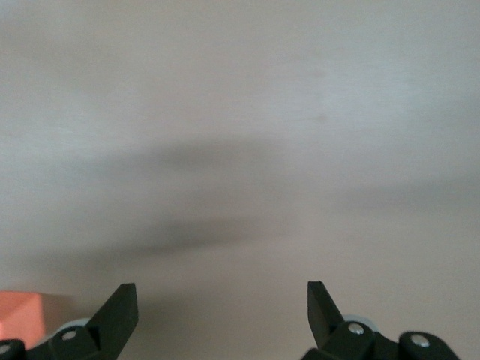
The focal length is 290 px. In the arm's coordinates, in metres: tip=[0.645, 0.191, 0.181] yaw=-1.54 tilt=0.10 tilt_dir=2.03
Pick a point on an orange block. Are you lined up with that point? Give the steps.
Orange block: pixel (22, 322)
Spot straight below the gripper: (246, 206)
Offset right in the image ≈ -0.290 m
Offset up in the image ≈ -0.150 m
Image right, in the arm's axes = (cos(yaw), sin(yaw)) = (cos(-1.54), sin(-1.54)) = (0.031, -1.000)
Image up, in the arm's axes = (-sin(yaw), cos(yaw)) = (1.000, 0.031)
Move = offset right * image right + offset up * image up = -0.290 * (0.031, -1.000) + (-0.150) * (1.000, 0.031) = (-0.159, 0.285) m
Goal = tip + move = (0.645, 0.191) + (-0.159, 0.285) = (0.486, 0.476) m
Distance to move = sqrt((-0.159)^2 + 0.285^2) = 0.326 m
Lined up (within 0.02 m)? 0.326 >= 0.02, so no
